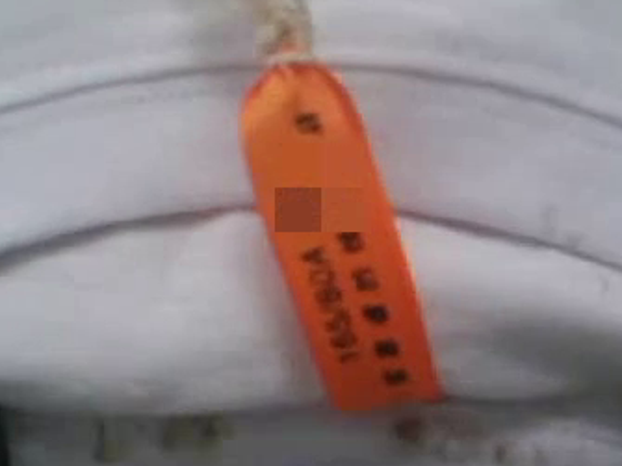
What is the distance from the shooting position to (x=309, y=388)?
0.109 m

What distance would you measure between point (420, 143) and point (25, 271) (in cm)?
5.1

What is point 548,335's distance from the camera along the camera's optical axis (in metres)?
0.107

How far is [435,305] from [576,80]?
3.3cm

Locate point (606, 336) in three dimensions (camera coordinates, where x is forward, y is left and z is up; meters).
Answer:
(0.107, -0.035, -0.012)

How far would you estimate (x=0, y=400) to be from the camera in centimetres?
11.6

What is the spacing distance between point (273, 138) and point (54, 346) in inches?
1.52

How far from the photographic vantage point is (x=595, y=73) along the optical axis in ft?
0.365

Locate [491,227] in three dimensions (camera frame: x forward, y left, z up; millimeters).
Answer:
(110, -22, 1)

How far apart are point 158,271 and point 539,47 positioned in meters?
0.055

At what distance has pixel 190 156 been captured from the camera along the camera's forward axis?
0.362ft

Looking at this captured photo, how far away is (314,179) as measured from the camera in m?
0.099

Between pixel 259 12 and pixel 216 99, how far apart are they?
0.012 metres

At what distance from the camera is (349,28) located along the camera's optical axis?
112 mm

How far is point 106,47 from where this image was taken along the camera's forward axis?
0.113 metres

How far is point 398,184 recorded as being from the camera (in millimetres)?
110

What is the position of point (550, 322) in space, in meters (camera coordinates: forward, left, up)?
(0.106, -0.028, -0.010)
